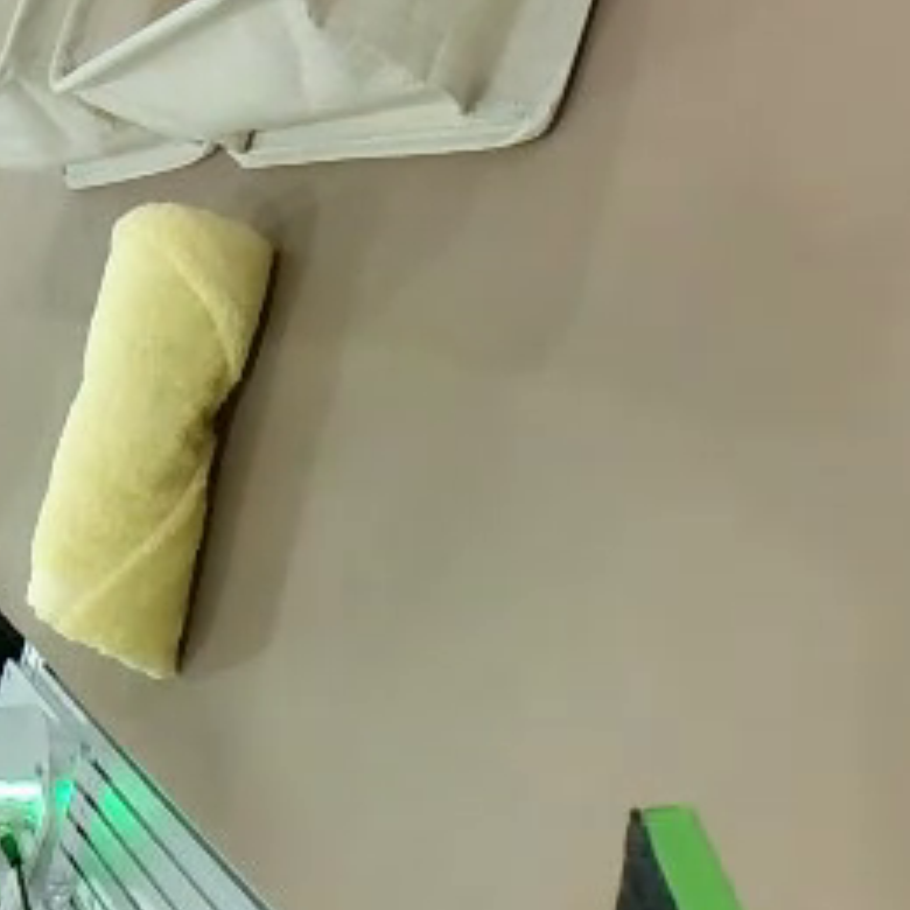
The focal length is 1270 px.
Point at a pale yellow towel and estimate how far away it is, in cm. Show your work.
Pixel: (152, 442)
Edge pixels: (94, 650), (200, 211)
Apparent size = √((200 − 94)² + (650 − 211)²) = 452 px
Actual size ≈ 21.2 cm
Depth = focal length × actual size ÷ apparent size = 1270 × 21.2 ÷ 452 = 59.6 cm
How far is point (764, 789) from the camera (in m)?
0.319
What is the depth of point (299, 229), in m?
0.600
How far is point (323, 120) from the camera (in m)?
0.530
